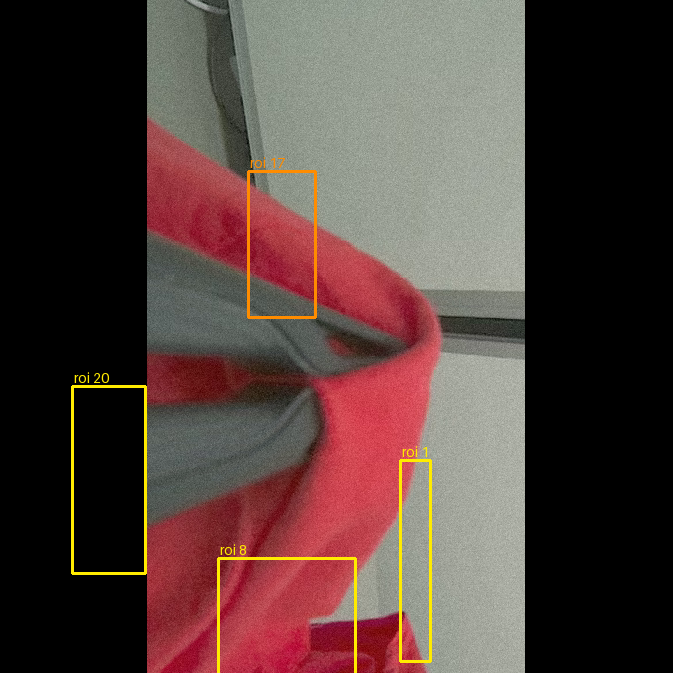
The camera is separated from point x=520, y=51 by 535mm.
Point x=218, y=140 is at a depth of 791mm.
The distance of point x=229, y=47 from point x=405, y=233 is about 360mm.
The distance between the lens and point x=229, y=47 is 790mm.
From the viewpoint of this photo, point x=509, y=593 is 698mm away.
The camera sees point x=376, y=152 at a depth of 649mm.
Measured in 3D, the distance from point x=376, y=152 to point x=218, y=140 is 248mm.
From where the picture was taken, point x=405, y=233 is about 654mm away.
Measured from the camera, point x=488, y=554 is 703mm away.
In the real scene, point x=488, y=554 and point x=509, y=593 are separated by 61mm, point to point.
